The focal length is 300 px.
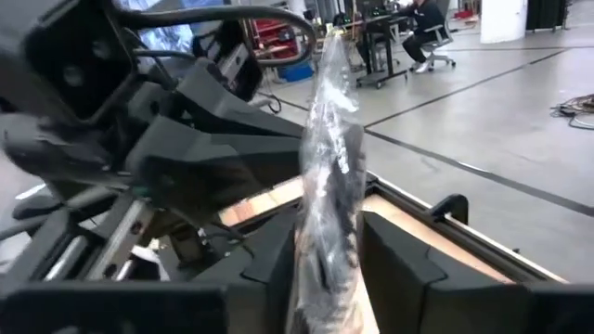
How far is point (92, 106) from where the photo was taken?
135 mm

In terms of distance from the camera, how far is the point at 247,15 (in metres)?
0.161

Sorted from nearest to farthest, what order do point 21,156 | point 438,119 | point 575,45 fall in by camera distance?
1. point 21,156
2. point 438,119
3. point 575,45

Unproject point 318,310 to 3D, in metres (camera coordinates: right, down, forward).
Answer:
(0.006, 0.039, 0.083)

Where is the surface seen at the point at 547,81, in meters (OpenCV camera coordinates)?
(2.826, -0.987, 3.370)

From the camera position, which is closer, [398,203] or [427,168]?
[398,203]

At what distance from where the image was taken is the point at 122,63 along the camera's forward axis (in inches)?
5.65

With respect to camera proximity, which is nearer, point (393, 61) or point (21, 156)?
point (21, 156)

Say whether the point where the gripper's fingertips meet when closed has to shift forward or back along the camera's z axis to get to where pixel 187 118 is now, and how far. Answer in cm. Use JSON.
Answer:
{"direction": "forward", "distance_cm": 4.3}

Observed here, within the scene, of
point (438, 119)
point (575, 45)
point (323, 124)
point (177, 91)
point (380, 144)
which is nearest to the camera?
point (323, 124)

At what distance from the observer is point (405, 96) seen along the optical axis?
3928 millimetres

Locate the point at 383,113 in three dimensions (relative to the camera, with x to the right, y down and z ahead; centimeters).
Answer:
(103.2, -65.3, 358.3)

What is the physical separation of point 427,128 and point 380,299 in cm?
318.9

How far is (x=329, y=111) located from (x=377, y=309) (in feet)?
0.195

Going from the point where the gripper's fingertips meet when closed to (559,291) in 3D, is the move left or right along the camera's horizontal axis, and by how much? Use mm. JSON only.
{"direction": "right", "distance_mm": 20}

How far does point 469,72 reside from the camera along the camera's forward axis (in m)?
4.256

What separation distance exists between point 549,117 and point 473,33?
385.9 centimetres

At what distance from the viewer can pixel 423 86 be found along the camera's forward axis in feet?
13.663

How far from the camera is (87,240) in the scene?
11.9cm

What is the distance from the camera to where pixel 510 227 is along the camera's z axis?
5.263 ft

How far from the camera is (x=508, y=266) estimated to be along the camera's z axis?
37.8 cm

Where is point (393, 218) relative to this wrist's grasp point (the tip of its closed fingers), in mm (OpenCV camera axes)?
(160, 70, 426)

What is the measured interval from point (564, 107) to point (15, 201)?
369.3cm

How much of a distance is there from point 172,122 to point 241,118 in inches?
1.22

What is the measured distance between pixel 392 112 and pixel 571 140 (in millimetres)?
1681

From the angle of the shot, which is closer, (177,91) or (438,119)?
(177,91)

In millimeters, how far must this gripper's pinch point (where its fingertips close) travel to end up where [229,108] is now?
76
